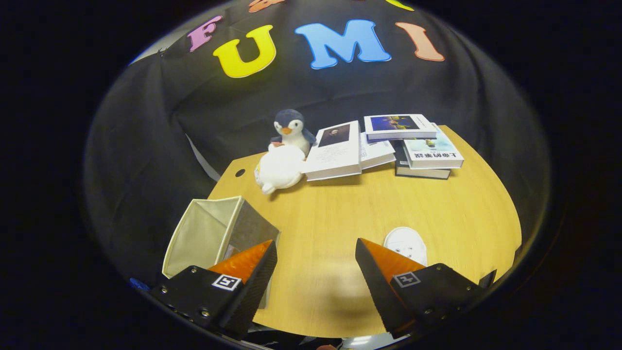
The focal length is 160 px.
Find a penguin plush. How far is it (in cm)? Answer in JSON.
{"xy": [297, 136], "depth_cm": 51.1}
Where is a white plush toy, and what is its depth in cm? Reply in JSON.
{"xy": [279, 166], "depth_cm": 44.7}
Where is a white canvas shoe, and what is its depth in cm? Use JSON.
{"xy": [402, 241], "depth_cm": 24.0}
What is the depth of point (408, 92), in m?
0.500
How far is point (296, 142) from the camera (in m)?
0.519
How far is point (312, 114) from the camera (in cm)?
66.2
